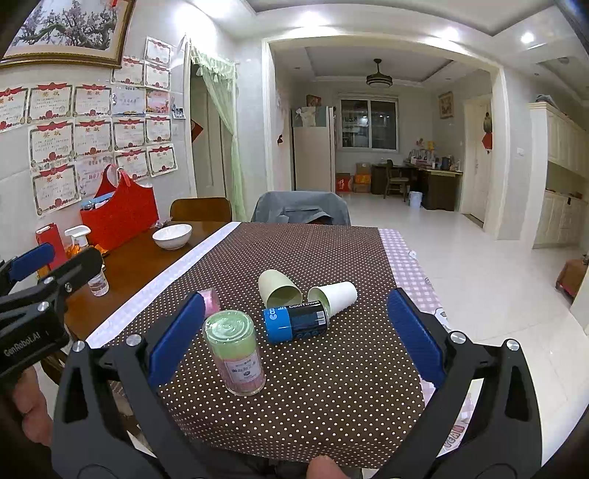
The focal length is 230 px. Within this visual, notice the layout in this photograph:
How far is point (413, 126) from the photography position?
4358 mm

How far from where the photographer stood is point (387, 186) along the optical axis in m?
4.298

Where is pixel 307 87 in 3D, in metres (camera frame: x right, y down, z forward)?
(0.271, -3.172, 4.416)

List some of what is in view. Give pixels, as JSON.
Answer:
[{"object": "green cup", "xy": [279, 288]}]

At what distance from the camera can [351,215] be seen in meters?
3.385

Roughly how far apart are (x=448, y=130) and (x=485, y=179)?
1408 mm

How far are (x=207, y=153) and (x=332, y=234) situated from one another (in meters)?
2.189

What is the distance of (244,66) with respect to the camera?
7.231 feet

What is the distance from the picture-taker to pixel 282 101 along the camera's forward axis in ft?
10.029

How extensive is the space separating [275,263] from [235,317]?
0.406m

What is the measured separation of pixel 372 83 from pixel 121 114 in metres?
3.768

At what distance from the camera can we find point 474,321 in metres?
1.122

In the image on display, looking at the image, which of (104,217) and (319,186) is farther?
(319,186)

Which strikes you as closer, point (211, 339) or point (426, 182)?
point (211, 339)

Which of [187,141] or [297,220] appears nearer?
[297,220]

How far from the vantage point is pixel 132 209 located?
0.906m

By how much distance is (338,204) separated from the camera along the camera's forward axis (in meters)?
1.174

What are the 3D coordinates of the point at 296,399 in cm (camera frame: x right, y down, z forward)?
(0.1, 25.7, 27.0)
